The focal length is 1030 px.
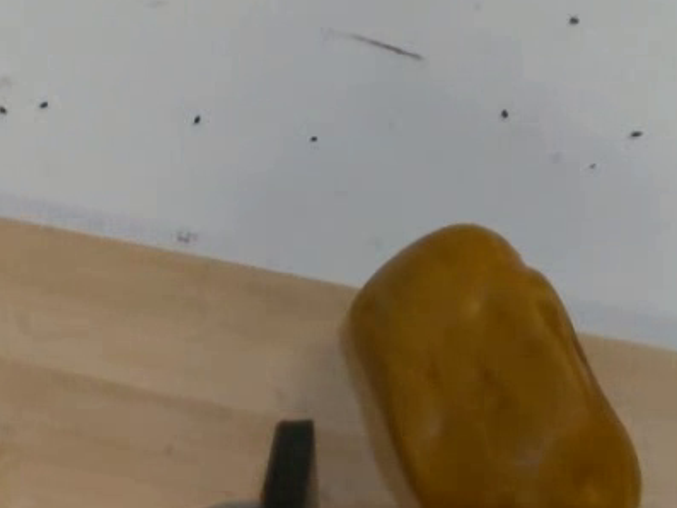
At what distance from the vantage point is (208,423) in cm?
31.1

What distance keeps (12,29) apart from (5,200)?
73 mm

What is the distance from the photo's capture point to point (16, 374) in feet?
1.057

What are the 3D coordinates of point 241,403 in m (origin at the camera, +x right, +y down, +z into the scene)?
(-0.030, 0.045, 0.312)

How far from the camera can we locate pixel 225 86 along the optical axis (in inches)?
14.93

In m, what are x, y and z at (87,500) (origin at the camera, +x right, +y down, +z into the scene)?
(-0.074, 0.073, 0.306)

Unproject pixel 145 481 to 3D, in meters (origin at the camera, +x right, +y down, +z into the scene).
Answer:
(-0.057, 0.068, 0.306)

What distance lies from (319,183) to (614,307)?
0.108 meters

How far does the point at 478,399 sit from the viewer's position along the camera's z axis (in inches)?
9.87

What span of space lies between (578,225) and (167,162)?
0.475 feet

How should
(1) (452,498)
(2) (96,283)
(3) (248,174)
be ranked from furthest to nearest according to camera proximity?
(3) (248,174), (2) (96,283), (1) (452,498)

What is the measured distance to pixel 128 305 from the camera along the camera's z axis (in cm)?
32.7

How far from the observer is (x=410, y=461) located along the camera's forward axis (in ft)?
0.837

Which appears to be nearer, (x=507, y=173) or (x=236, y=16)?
(x=507, y=173)

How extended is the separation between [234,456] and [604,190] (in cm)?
15.3

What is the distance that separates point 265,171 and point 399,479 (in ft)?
0.403

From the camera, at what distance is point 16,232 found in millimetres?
340

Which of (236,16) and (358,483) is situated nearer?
(358,483)

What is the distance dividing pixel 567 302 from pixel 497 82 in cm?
8.7

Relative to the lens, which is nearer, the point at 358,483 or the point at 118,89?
the point at 358,483

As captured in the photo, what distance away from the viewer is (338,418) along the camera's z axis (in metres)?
0.308

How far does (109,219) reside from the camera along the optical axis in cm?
36.1

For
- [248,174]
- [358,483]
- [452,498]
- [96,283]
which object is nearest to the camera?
[452,498]
